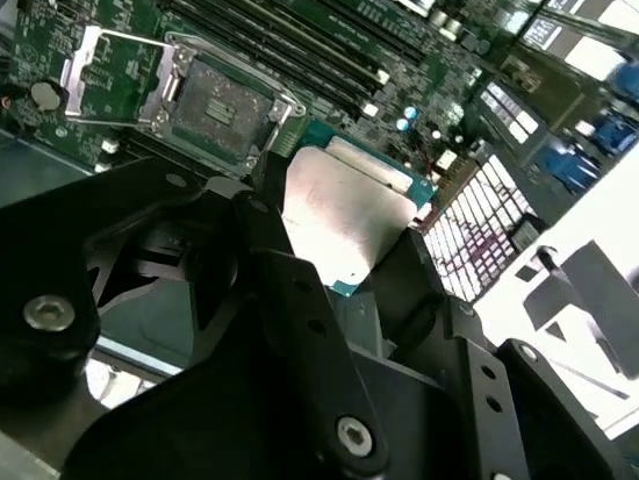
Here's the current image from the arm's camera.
The depth of the point at (28, 475) is 5.6cm.
The camera's distance to the point at (447, 170) comes out to 32.1cm.
Looking at the point at (587, 420) and the point at (259, 105), the one further back is the point at (259, 105).
The point at (169, 70) appears at a camera distance of 29.9cm.
Of the point at (239, 415) and the point at (141, 326), the one sitting further away is the point at (141, 326).
The point at (169, 70) and the point at (239, 415) sit about 28.2cm from each other.
